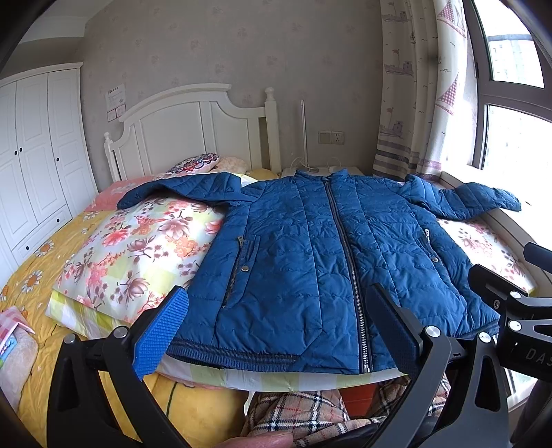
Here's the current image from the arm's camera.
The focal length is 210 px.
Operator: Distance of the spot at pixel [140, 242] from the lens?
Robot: 38.6 cm
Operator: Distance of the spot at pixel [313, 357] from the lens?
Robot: 20.4 cm
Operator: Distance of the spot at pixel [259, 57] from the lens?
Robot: 102.7 cm
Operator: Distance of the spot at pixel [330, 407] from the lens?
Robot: 27.3 cm
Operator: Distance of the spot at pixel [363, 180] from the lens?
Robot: 64.5 cm
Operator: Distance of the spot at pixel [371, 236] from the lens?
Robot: 37.3 cm
